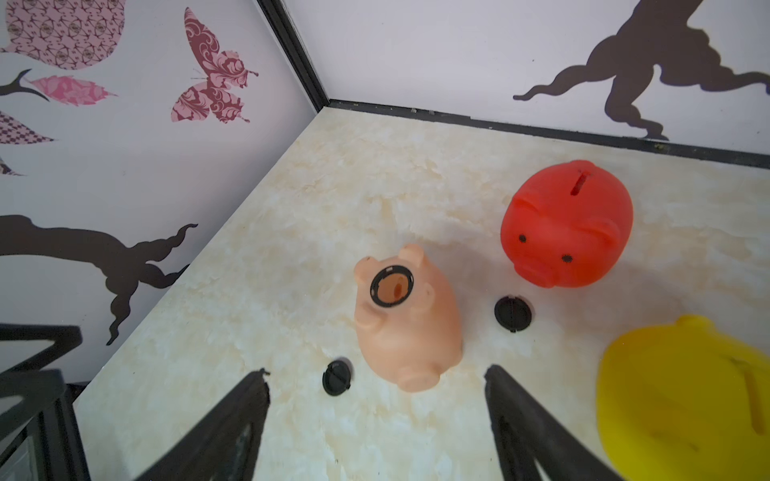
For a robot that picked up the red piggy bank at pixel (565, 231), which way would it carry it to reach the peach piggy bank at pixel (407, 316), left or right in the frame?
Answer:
Left.
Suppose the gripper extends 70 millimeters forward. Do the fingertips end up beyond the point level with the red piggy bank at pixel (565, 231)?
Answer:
No.
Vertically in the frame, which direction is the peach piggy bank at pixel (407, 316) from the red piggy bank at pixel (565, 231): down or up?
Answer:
Down.
